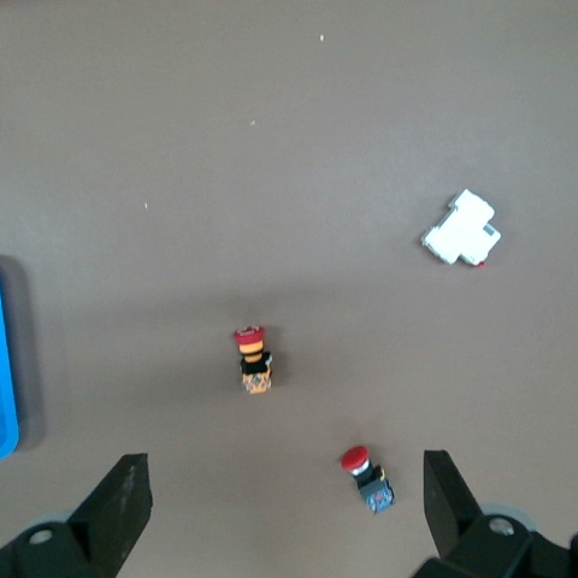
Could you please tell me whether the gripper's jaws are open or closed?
The gripper's jaws are open.
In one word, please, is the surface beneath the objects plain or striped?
Plain
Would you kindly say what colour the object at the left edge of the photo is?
The object at the left edge is blue.
check: width of the white block seen at x=463, y=229 < 110 mm?
yes
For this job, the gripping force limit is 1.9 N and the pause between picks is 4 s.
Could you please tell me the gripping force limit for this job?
The gripping force limit is 1.9 N.
